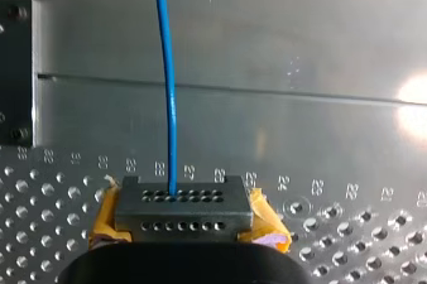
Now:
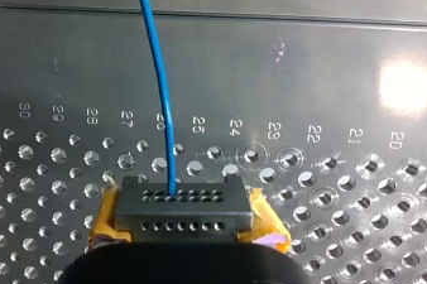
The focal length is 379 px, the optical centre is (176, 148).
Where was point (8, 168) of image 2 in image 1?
[84, 209]
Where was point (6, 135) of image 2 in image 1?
[86, 181]
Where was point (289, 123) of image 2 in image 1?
[327, 181]
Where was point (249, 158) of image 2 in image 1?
[291, 209]
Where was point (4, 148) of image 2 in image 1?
[82, 192]
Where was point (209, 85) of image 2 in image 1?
[258, 147]
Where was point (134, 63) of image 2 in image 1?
[196, 128]
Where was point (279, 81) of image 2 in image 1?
[318, 147]
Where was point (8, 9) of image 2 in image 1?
[95, 81]
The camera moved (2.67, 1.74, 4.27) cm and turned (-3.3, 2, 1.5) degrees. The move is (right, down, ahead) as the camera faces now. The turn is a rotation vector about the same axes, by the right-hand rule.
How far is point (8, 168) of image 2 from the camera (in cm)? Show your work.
Match in image 1: (84, 209)
Lens distortion: small
With the camera's turn undone = (84, 209) rotated by (3.3, -2, -1.5) degrees = (72, 190)
Disparity in x = 72 − 8 = 64 px
Pixels from centre = 72 − 176 = -104 px
Depth = (focal length × move right − pixels from centre × move ahead) ÷ disparity = (379 × 2.67 − (-104) × 4.27) ÷ 64 = (1011.93 − (-444.08)) ÷ 64 = 1456.01 ÷ 64 = 22.8 cm
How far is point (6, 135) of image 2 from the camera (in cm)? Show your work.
Match in image 1: (86, 181)
Lens distortion: small
With the camera's turn undone = (86, 181) rotated by (3.3, -2, -1.5) degrees = (73, 162)
Disparity in x = 73 − 6 = 67 px
Pixels from centre = 73 − 176 = -103 px
Depth = (focal length × move right − pixels from centre × move ahead) ÷ disparity = (379 × 2.67 − (-103) × 4.27) ÷ 67 = (1011.93 − (-439.81)) ÷ 67 = 1451.74 ÷ 67 = 21.7 cm
